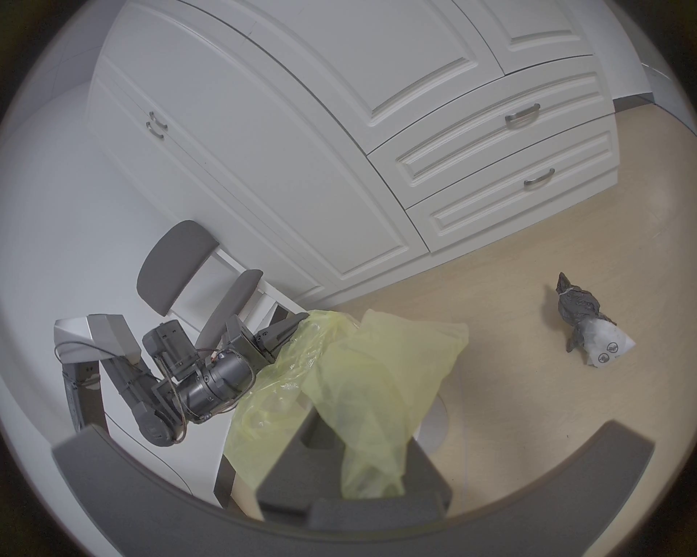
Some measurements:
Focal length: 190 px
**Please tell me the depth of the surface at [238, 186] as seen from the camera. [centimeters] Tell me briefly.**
About 50.8 cm from the camera.

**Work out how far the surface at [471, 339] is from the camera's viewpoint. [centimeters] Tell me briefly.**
Depth: 41.9 cm.

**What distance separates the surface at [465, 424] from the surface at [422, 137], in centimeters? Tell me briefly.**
Approximately 65.0 cm.

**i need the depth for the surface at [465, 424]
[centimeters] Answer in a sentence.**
That's 30.3 cm.

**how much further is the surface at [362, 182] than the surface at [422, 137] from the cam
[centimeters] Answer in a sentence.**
The surface at [362, 182] is farther by 11.3 cm.

